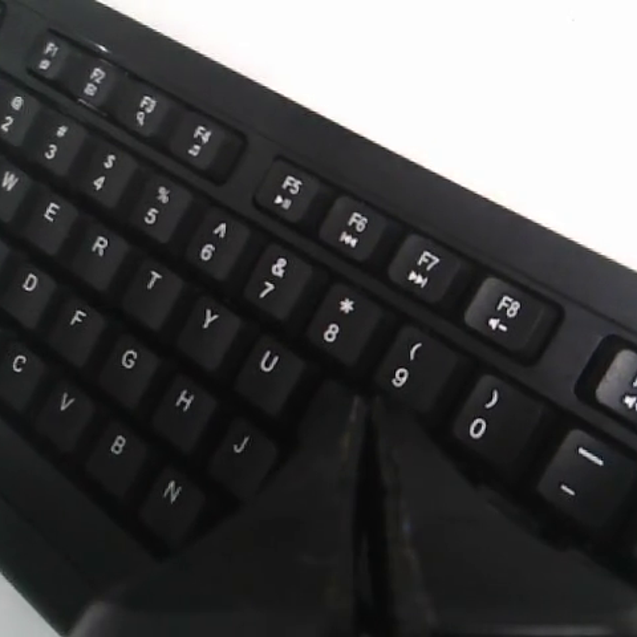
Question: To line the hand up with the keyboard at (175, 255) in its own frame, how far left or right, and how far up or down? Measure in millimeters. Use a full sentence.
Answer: To center the keyboard at (175, 255) on the tool axis, the gripper moves 47 millimeters left and 25 millimeters up.

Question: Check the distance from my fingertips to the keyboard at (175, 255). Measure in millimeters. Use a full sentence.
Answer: Measured at the fingertips, my distance to the keyboard at (175, 255) is 78 millimeters.

